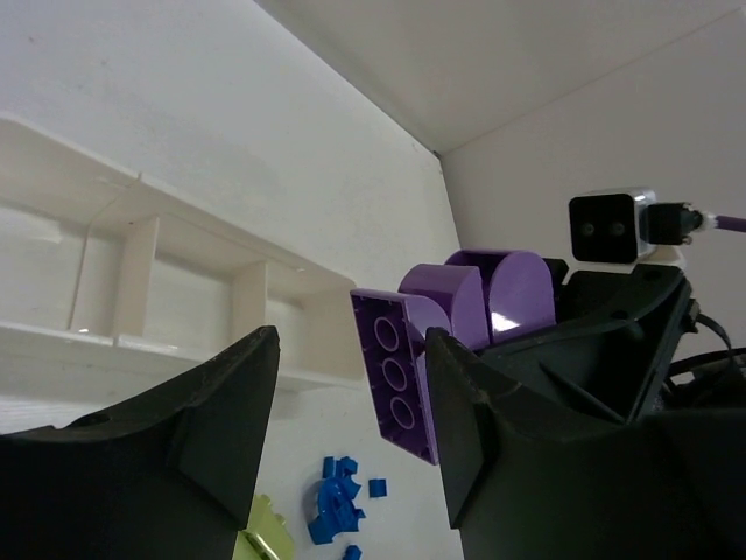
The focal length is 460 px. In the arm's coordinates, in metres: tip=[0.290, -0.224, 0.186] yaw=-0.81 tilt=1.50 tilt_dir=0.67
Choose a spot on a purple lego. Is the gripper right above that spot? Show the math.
Purple lego: pixel (394, 321)
Where the gripper would land: (89, 429)
Offset right in the picture ≈ 0.013 m
Offset up in the picture ≈ 0.010 m
Picture right, in the arm's axes = (cos(yaw), sin(yaw)) = (cos(-0.81), sin(-0.81)) = (0.689, -0.724)
Picture up, in the arm's axes = (-sin(yaw), cos(yaw)) = (0.724, 0.689)
Move = offset right × picture right + offset up × picture up = 0.013 × (0.689, -0.724) + 0.010 × (0.724, 0.689) = (0.016, -0.003) m
Target = tip + move = (0.290, -0.224) + (0.016, -0.003) = (0.306, -0.227) m
Length of the move = √(0.016² + (-0.003)²) = 0.016 m
Lined up (within 0.02 m)? 0.016 < 0.02, so yes
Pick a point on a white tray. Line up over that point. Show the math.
White tray: pixel (125, 279)
Where the gripper would land: (89, 429)
Offset right in the picture ≈ -0.013 m (as if seen from straight overhead; perspective puts the point's pixel right of the landing spot)
Offset up in the picture ≈ 0.083 m
Picture right, in the arm's axes = (cos(yaw), sin(yaw)) = (cos(-0.81), sin(-0.81)) = (0.689, -0.724)
Picture up, in the arm's axes = (-sin(yaw), cos(yaw)) = (0.724, 0.689)
Move = offset right × picture right + offset up × picture up = -0.013 × (0.689, -0.724) + 0.083 × (0.724, 0.689) = (0.051, 0.067) m
Target = tip + move = (0.290, -0.224) + (0.051, 0.067) = (0.341, -0.157) m
Length of the move = √(0.051² + 0.067²) = 0.084 m
Lined up already (within 0.02 m)? 0.084 ≥ 0.02, so no
